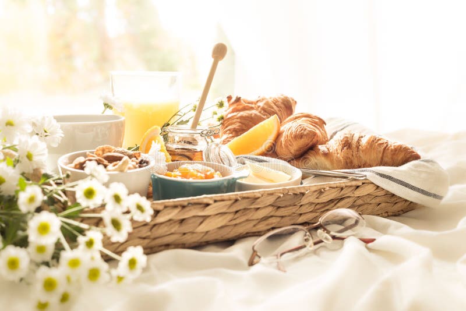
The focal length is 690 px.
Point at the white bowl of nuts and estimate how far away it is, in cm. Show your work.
Location: (113, 166)
Endpoints: (57, 161), (152, 170)
Span in the image = sqrt((152 - 57)**2 + (170 - 161)**2) = 95 px
Actual span ~ 9.9 cm
Distance from the camera = focal length * actual span / span in the image = 690 * 9.9 / 95 = 71.9 cm
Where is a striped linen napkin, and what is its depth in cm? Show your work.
Location: (388, 178)
Endpoints: (236, 157), (448, 187)
Span in the image = sqrt((448 - 236)**2 + (187 - 157)**2) = 214 px
Actual span ~ 25.6 cm
Distance from the camera = focal length * actual span / span in the image = 690 * 25.6 / 214 = 82.5 cm
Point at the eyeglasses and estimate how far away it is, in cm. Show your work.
Location: (304, 237)
Endpoints: (249, 258), (362, 218)
Span in the image = sqrt((362 - 249)**2 + (258 - 218)**2) = 120 px
Actual span ~ 12.7 cm
Distance from the camera = focal length * actual span / span in the image = 690 * 12.7 / 120 = 73.0 cm
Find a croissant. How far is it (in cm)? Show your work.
Location: (356, 154)
Endpoints: (289, 162), (415, 151)
Span in the image = sqrt((415 - 289)**2 + (162 - 151)**2) = 126 px
Actual span ~ 16.5 cm
Distance from the camera = focal length * actual span / span in the image = 690 * 16.5 / 126 = 90.4 cm
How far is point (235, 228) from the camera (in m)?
0.729
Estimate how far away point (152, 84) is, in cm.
99.9
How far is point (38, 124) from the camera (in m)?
0.731
